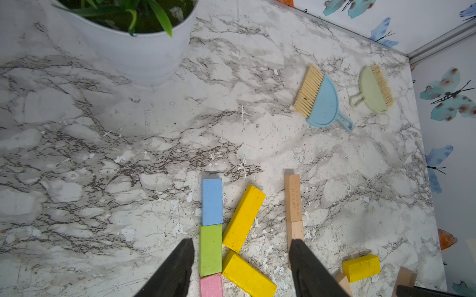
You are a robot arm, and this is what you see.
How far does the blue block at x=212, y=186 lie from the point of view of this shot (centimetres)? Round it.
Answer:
24 cm, roughly.
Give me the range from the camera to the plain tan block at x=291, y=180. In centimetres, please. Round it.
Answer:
29 cm or so.
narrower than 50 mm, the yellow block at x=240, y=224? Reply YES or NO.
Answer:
YES
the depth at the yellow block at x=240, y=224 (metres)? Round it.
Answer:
It's about 0.25 m away.
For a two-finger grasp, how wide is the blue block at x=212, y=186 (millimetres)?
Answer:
Something like 28 mm.
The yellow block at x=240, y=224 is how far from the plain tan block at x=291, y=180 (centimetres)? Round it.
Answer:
roughly 11 cm
